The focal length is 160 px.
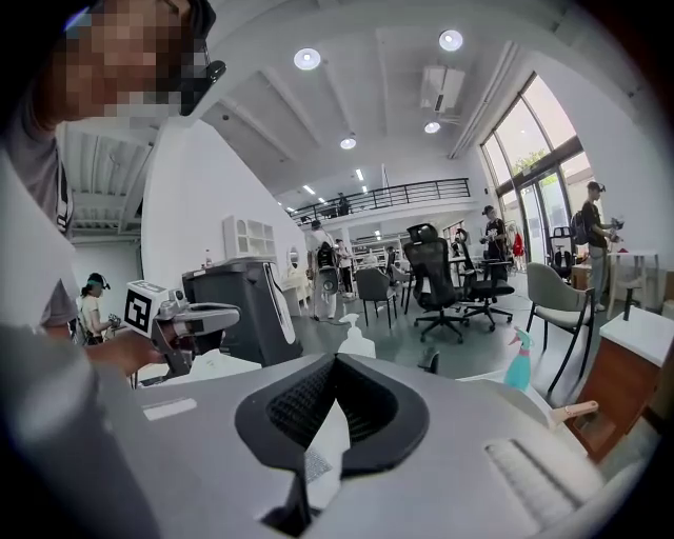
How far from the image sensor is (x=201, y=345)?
218 mm

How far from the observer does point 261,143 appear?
15.115 feet

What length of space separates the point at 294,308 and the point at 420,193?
19.454 ft

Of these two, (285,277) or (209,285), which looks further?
(285,277)

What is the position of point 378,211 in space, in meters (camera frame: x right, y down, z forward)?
(1.525, -2.317, 5.535)

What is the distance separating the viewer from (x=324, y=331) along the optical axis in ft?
7.189

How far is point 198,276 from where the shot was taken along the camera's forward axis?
0.871m

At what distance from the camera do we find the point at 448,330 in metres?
1.559

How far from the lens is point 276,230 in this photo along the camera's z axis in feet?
11.416

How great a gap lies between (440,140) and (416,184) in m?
2.238

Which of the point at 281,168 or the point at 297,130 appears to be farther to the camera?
the point at 281,168

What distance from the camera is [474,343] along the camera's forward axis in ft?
3.854

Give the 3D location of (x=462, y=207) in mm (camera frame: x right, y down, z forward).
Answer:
(4584, -2408, 4666)

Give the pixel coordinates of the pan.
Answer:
(527, 397)

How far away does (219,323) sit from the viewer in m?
0.204

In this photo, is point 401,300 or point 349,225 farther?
point 349,225

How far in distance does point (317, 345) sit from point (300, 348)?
30.8 cm

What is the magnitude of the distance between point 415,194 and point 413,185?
1.152ft
